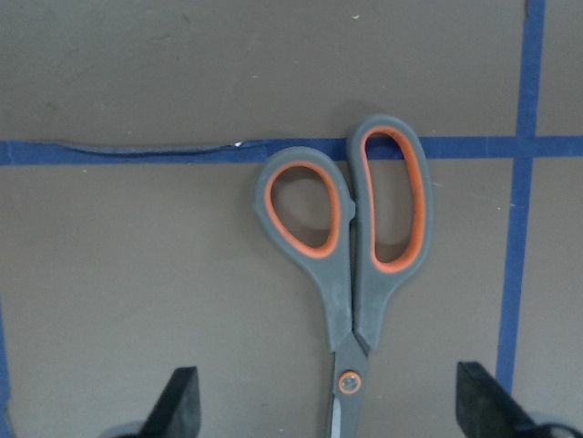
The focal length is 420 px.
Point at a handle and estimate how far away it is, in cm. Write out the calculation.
Position in the image: (379, 277)
Edge pixels: (357, 233), (431, 229)
Size in the image = sqrt((431 - 357)^2 + (233 - 229)^2) = 74 px
Real size ≈ 3.5 cm
Distance from the camera = focal length * real size / size in the image = 420 * 3.5 / 74 = 19.9 cm
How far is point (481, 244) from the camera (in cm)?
20.2
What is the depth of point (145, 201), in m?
0.179
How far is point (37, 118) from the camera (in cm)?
16.9
